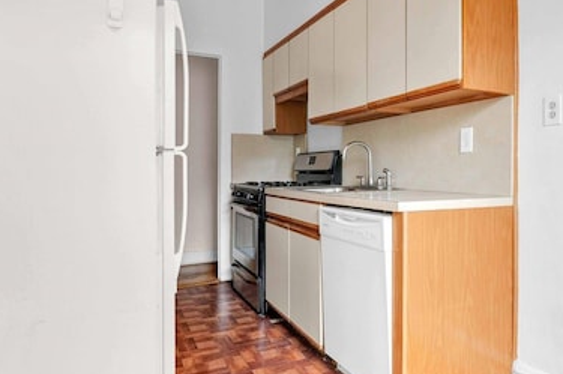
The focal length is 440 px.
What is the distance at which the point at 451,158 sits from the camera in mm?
2124

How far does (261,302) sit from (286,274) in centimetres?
50

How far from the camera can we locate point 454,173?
2.10m

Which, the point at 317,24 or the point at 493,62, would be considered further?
the point at 317,24

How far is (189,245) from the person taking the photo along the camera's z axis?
5006 millimetres

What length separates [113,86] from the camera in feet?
5.06

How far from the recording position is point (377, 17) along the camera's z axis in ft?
7.41

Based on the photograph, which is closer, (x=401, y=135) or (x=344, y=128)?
(x=401, y=135)

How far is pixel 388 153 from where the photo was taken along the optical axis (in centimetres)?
270

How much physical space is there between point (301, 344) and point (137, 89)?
67.3 inches

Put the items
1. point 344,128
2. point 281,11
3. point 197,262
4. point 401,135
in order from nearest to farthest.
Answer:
point 401,135, point 344,128, point 281,11, point 197,262

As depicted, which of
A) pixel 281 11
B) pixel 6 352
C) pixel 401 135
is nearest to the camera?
pixel 6 352

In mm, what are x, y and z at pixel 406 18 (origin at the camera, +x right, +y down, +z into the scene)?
(602, -808, 2016)

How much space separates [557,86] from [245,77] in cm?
310

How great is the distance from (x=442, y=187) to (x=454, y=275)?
637 millimetres

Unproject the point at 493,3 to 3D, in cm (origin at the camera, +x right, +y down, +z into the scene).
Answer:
(91, -79, 174)

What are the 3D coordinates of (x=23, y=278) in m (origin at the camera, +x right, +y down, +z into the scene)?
(-0.78, 0.28, 1.51)

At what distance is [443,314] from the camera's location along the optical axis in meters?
1.66

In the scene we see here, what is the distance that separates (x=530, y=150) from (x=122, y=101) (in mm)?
1584

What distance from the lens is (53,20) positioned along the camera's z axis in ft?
4.88

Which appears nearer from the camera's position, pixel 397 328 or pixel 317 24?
pixel 397 328

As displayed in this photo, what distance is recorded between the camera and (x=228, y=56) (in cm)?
423

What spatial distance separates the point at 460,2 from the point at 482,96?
44 centimetres
